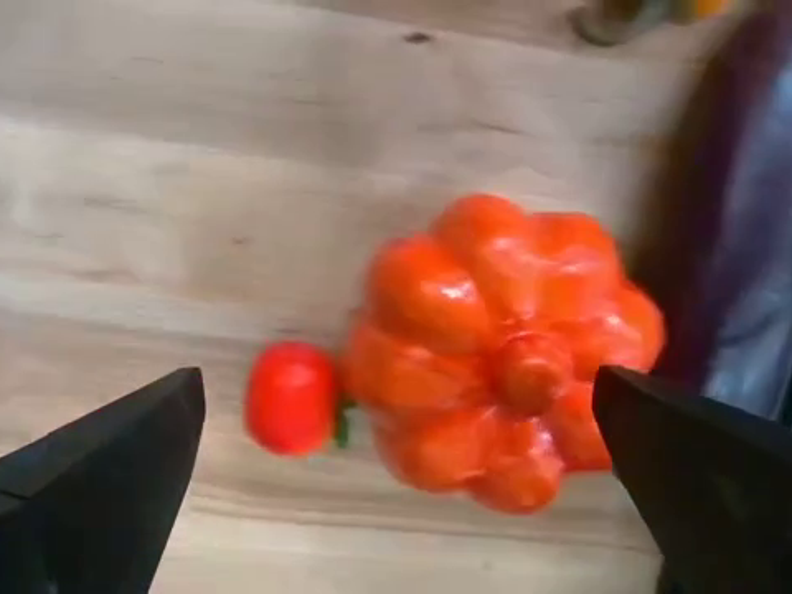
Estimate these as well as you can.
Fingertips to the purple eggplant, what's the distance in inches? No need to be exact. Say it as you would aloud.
Five inches.
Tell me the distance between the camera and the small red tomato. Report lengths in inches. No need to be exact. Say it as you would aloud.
Six inches.
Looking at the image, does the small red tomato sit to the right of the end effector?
Nope.
